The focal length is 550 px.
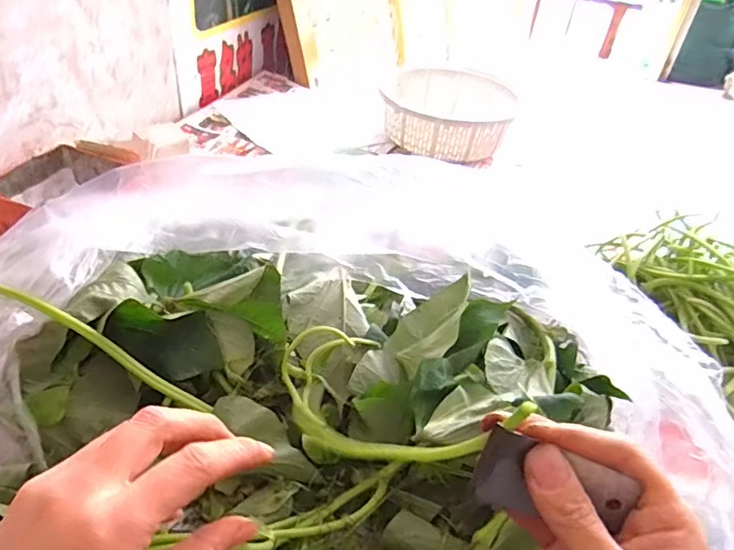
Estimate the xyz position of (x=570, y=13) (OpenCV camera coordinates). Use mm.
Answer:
(730, -944, 2006)

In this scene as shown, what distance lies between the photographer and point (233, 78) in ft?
2.81

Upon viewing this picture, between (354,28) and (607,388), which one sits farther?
(354,28)

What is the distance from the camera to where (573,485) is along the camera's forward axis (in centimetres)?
22.0

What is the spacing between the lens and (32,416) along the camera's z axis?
0.33 m

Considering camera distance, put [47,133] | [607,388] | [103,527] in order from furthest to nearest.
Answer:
[47,133] > [607,388] > [103,527]

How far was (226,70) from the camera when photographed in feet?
2.74

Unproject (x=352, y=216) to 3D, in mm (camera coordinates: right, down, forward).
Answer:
(-15, -58, 546)

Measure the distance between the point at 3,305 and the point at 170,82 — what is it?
0.49 m

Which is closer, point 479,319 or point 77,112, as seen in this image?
point 479,319

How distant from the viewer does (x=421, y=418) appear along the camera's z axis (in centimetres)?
33.4

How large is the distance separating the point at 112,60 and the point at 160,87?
9.3cm

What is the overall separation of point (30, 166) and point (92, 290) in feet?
0.90

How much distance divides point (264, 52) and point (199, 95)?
0.589 ft

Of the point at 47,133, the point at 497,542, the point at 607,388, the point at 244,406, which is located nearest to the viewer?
the point at 497,542

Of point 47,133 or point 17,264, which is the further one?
point 47,133

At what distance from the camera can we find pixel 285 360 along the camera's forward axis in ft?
1.24

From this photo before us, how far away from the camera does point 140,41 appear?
65.9cm

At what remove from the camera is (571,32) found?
80.48 inches

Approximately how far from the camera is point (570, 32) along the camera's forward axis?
2.04 m

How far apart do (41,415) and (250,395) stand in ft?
0.42

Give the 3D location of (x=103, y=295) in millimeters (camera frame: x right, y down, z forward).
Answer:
(-174, 14, 354)
